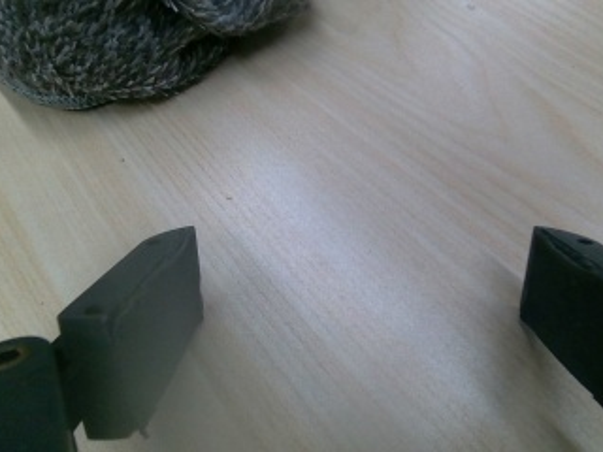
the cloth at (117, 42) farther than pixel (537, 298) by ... 4.0 centimeters
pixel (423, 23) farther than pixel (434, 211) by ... 3.9 centimeters
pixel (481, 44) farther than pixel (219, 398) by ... 5.2 centimeters
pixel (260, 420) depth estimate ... 9.0 centimeters
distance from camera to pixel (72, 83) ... 12.7 centimeters
